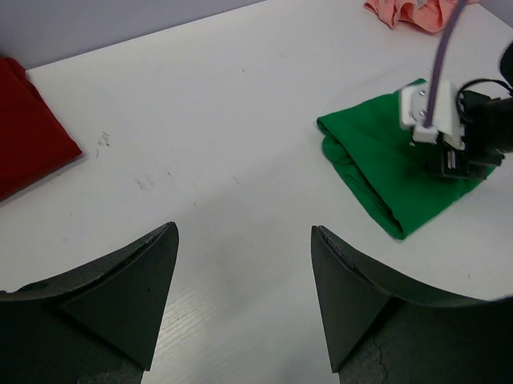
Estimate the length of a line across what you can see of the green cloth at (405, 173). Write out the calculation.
Actual size ≈ 19.8 cm
Endpoints: (355, 106), (436, 214)
Apparent size = sqrt((436 - 355)^2 + (214 - 106)^2) = 135 px
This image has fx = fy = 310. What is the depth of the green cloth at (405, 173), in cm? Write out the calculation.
Depth = focal length * actual size / apparent size = 310 * 19.8 / 135 = 45.5 cm
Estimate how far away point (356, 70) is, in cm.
55.0
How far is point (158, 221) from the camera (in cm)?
38.2
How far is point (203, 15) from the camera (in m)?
0.561
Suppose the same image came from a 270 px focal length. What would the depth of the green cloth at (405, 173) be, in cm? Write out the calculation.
Depth = focal length * actual size / apparent size = 270 * 19.8 / 135 = 39.6 cm
